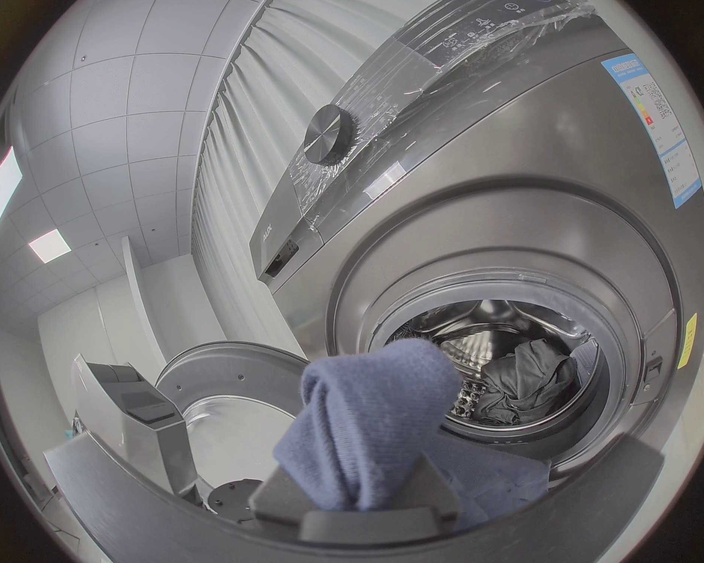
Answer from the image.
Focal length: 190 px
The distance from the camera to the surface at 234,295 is 206.6 centimetres.
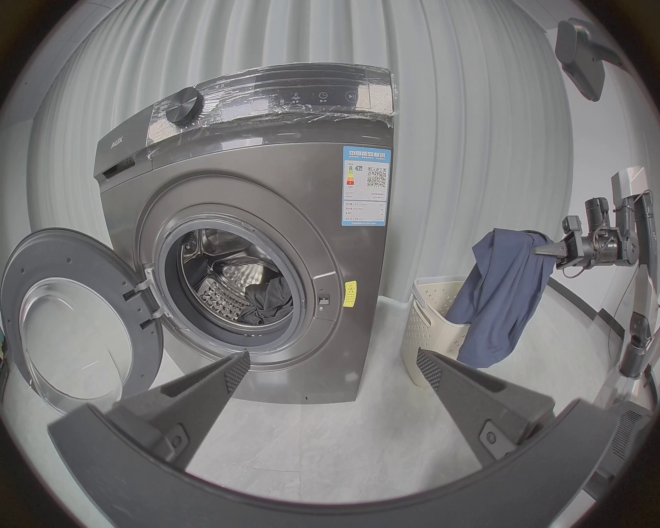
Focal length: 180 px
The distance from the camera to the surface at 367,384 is 58.6 centimetres.
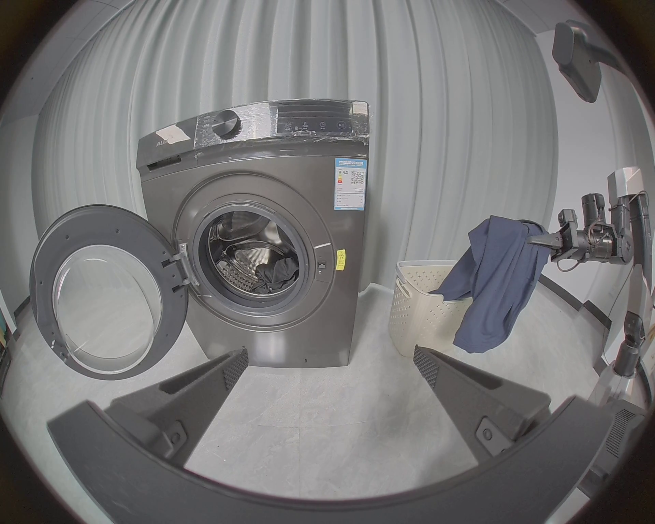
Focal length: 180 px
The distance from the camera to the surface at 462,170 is 82.6 centimetres.
